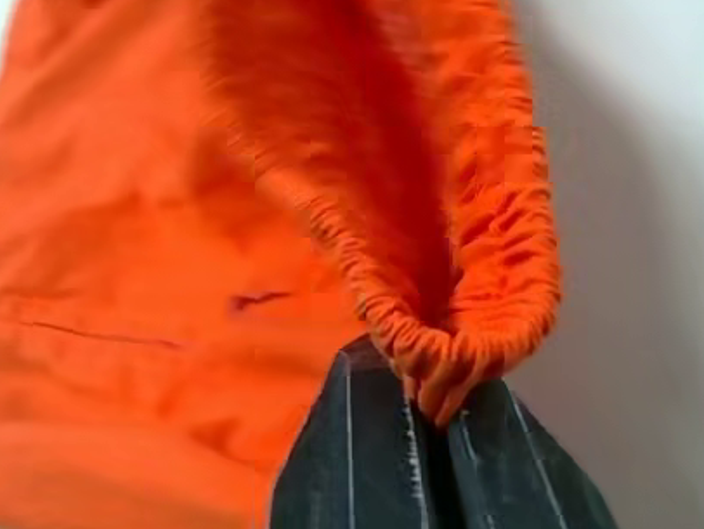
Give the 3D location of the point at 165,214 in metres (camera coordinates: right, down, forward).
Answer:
(-0.058, -0.015, 0.215)

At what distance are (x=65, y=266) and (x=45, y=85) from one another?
9.9cm

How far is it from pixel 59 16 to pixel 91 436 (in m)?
0.200

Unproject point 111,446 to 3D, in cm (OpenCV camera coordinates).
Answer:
(-6.1, 4.6, 17.0)

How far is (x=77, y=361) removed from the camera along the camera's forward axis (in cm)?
19.7

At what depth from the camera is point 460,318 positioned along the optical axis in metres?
0.079

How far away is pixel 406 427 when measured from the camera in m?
0.066

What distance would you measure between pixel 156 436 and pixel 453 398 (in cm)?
11.7

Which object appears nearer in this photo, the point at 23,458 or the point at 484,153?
the point at 484,153

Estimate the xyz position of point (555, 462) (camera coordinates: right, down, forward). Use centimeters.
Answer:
(2.0, 1.9, 6.4)

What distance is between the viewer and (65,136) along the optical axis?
0.871 feet

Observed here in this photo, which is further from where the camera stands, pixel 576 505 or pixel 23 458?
pixel 23 458

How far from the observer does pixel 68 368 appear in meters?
0.198

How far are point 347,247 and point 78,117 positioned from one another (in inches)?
8.56

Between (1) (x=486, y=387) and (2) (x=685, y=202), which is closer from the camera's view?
(1) (x=486, y=387)

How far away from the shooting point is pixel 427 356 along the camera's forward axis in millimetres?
68

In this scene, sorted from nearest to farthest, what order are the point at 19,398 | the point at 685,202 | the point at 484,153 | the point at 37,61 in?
1. the point at 484,153
2. the point at 685,202
3. the point at 19,398
4. the point at 37,61

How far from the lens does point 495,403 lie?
6.9cm

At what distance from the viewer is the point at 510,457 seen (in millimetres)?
64

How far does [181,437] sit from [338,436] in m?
0.107

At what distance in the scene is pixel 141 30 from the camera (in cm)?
27.0

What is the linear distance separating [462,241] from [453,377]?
0.078ft

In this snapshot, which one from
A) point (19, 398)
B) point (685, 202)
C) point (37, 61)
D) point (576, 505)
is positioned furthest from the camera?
point (37, 61)
